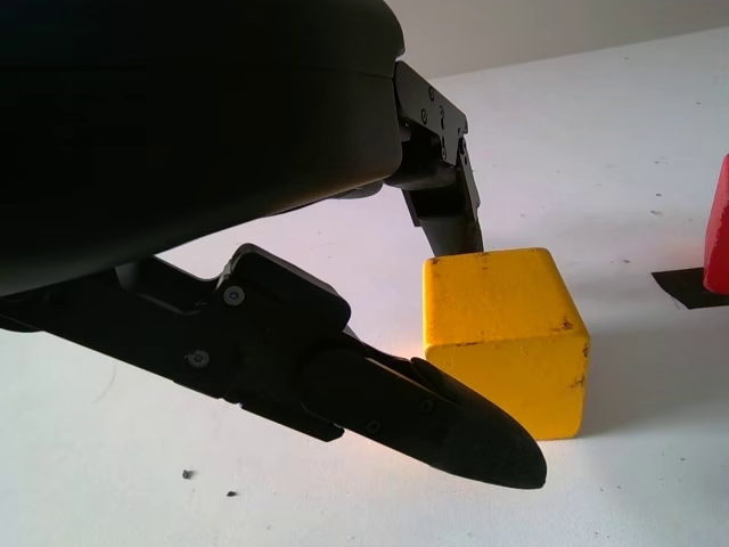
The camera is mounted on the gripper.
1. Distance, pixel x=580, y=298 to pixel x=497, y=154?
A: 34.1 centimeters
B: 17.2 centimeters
B: 17.2 centimeters
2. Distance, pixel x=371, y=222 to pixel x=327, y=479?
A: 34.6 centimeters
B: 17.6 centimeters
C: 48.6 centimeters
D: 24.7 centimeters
B: 17.6 centimeters
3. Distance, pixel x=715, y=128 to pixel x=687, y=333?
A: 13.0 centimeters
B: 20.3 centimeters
B: 20.3 centimeters
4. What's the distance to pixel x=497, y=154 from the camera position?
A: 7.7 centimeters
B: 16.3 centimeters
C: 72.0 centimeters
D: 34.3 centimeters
D: 34.3 centimeters
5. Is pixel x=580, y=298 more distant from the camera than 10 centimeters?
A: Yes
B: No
A: Yes
